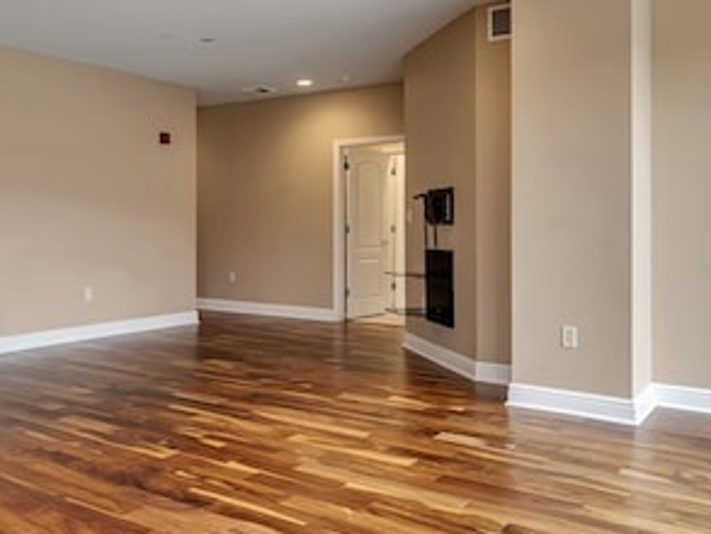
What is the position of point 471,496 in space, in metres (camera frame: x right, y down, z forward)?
(0.44, 0.91, 3.09)

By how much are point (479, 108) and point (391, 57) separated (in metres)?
1.76

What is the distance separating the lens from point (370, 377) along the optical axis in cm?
538

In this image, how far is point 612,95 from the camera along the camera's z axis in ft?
14.0

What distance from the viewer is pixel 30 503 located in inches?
109

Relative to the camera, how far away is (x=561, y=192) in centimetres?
444

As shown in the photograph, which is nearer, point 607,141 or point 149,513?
point 149,513

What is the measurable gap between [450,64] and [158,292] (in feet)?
12.4

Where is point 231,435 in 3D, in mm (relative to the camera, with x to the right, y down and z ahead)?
(-662, 871, 3785)

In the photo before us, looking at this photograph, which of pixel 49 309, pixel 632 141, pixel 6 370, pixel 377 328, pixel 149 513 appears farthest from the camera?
pixel 377 328

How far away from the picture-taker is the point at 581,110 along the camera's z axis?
4.36m

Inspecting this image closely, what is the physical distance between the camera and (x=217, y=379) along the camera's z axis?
5.12 m

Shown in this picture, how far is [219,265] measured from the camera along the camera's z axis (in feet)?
29.6

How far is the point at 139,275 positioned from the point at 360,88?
10.4 ft

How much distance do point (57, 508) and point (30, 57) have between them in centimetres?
453

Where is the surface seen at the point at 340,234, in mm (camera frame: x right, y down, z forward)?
(-207, -381, 8211)

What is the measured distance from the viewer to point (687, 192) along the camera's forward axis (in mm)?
4654

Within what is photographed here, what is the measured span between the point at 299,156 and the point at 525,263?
4355mm

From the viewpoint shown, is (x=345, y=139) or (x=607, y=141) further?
(x=345, y=139)

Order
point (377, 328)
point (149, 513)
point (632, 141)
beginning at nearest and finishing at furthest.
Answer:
point (149, 513) → point (632, 141) → point (377, 328)

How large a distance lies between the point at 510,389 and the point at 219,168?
540 cm

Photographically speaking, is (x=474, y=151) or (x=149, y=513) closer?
(x=149, y=513)

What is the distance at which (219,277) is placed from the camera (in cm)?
901
